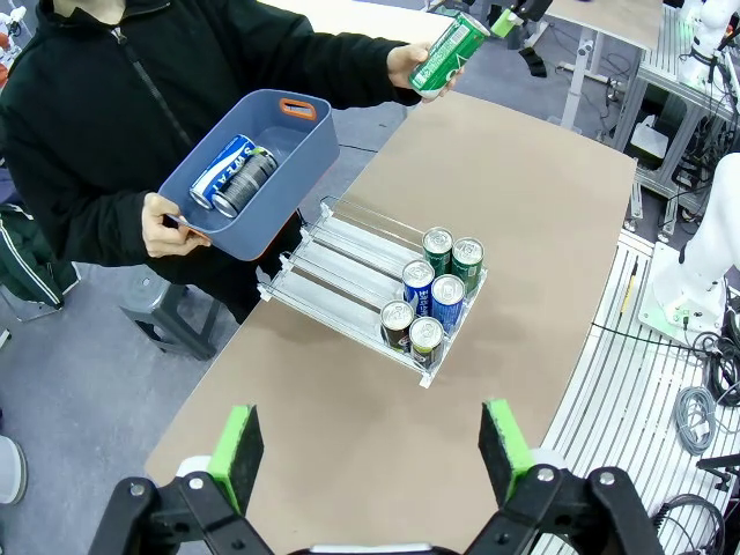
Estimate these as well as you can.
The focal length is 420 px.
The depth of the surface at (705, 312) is 74 centimeters.
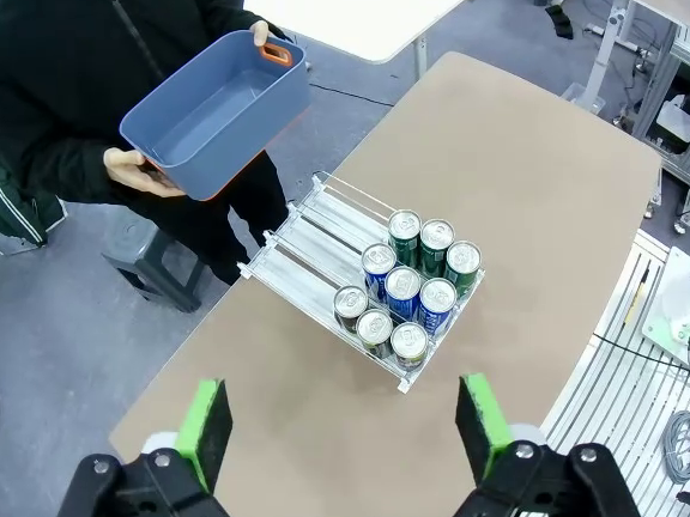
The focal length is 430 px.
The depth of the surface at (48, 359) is 177 centimeters.
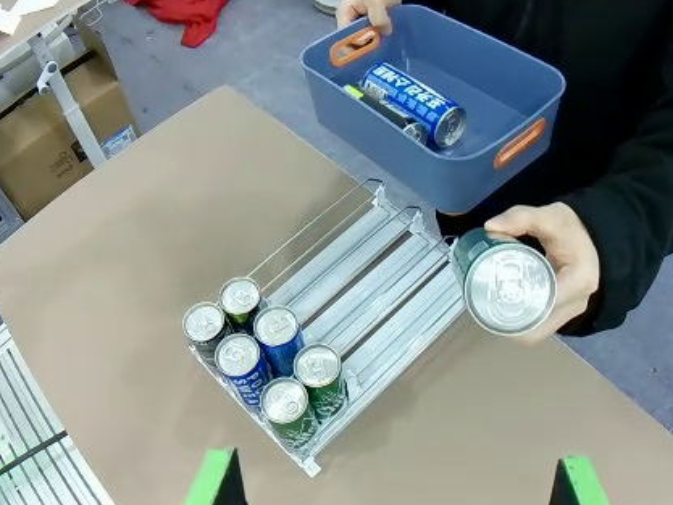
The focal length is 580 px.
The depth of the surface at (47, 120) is 193 centimeters.
